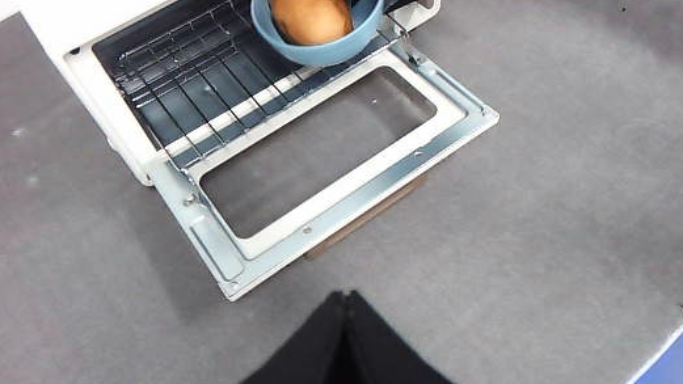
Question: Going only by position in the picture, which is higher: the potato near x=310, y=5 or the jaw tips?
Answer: The potato near x=310, y=5 is higher in the picture.

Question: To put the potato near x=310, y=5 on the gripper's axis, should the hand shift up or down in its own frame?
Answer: The gripper should go up.

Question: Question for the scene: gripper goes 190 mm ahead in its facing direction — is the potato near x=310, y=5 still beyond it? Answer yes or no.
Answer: Yes

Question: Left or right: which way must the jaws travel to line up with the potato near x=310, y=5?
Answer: Hmm, left.

